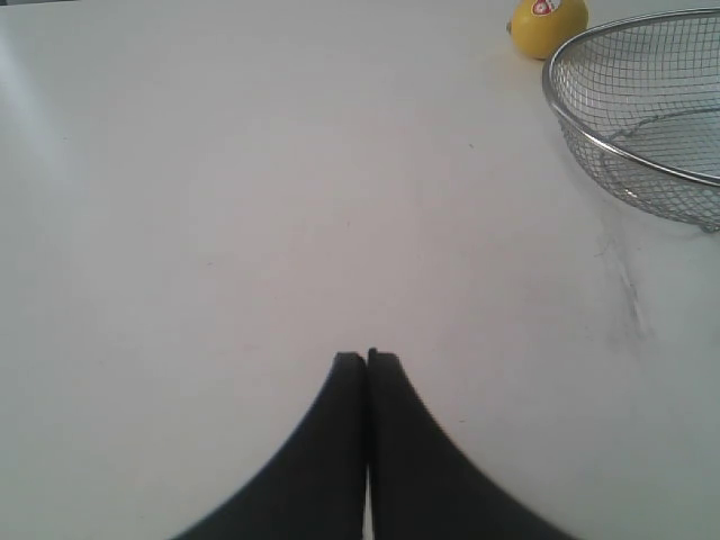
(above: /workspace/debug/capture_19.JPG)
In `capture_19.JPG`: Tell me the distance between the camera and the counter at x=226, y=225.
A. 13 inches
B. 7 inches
A

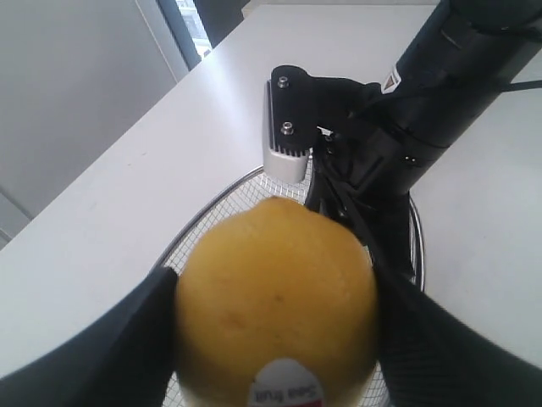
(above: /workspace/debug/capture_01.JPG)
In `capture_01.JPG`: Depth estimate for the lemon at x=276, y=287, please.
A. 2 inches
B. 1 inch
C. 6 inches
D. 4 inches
D

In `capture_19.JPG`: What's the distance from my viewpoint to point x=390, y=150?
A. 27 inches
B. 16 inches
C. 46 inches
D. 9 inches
B

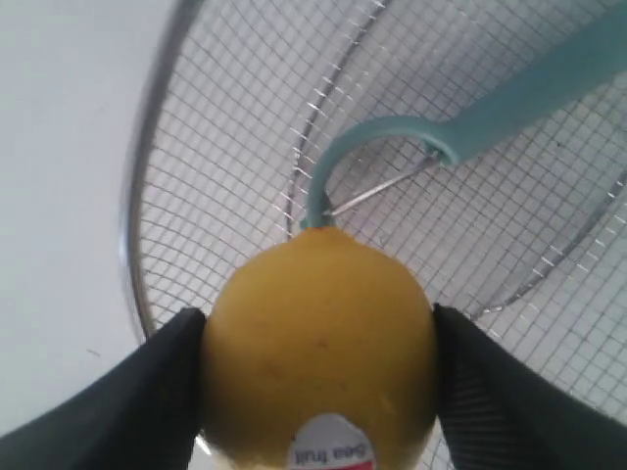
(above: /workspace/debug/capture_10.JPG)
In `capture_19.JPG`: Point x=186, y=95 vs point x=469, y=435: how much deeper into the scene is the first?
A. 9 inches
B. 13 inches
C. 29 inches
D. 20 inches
A

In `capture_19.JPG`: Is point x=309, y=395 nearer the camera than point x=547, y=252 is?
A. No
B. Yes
B

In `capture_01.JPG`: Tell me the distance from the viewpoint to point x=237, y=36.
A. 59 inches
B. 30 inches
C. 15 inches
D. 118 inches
B

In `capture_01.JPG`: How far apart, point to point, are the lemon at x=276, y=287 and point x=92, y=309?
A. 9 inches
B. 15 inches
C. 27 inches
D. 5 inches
B

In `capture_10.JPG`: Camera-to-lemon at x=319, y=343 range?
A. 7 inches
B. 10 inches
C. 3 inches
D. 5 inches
C

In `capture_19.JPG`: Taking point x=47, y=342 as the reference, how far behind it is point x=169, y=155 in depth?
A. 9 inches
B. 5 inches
B

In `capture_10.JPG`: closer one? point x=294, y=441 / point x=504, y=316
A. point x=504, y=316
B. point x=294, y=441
B

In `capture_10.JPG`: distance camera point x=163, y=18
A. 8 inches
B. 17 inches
A

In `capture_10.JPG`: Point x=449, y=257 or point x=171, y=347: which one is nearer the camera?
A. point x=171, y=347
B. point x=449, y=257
A

